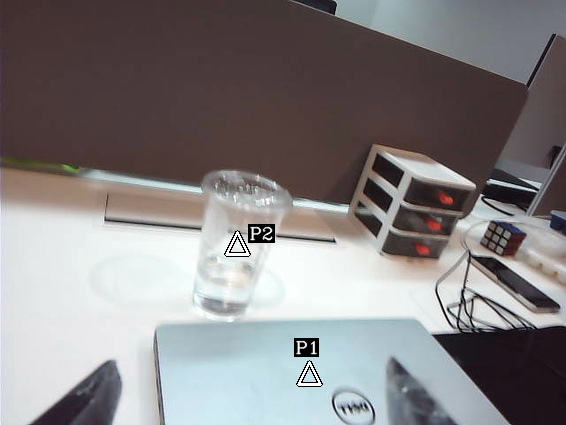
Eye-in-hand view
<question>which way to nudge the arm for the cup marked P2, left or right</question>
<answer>left</answer>
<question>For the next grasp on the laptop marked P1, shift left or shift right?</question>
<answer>right</answer>
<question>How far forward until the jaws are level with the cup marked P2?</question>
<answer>26.8cm</answer>
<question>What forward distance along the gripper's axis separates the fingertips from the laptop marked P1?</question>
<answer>19.3cm</answer>
